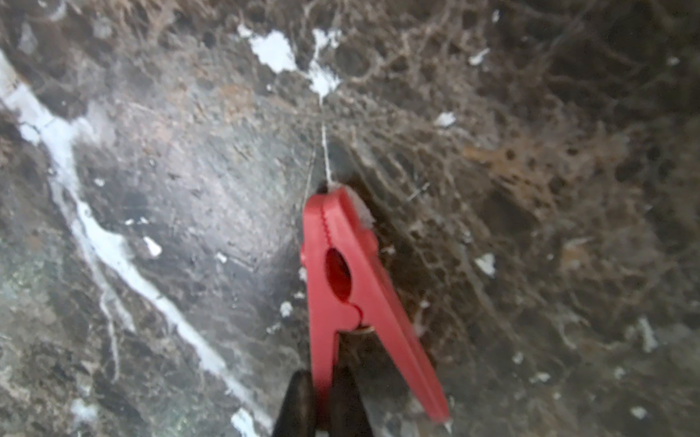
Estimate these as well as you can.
pixel (275, 383) distance to camera	10.5 cm.
depth at pixel (422, 354)	9.2 cm.
front-most of pixel (691, 8), pixel (154, 366)	Pixel (691, 8).
pixel (101, 286) depth	10.0 cm.
pixel (84, 295) distance from lens	10.1 cm.
camera range to pixel (50, 62)	8.2 cm.
